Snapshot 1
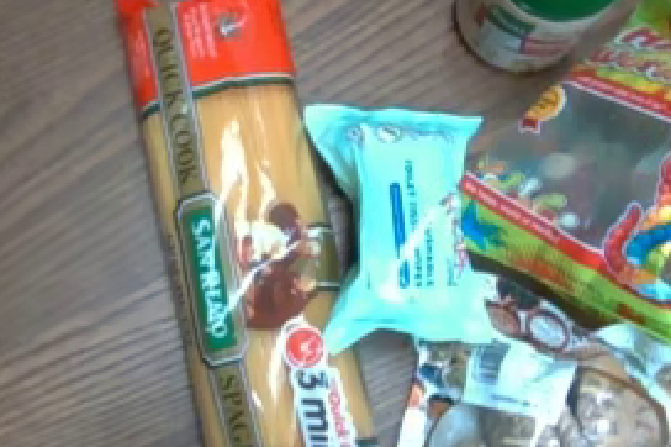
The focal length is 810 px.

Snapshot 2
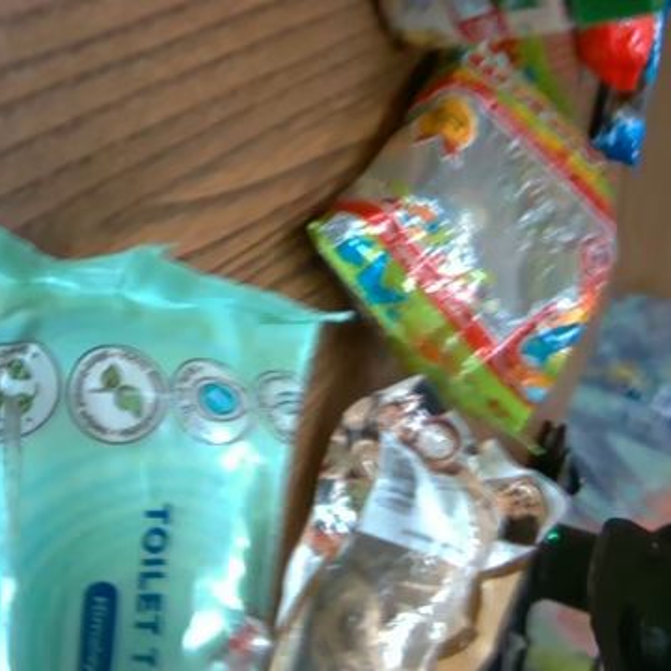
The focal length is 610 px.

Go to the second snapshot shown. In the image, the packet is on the right.
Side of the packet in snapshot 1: right.
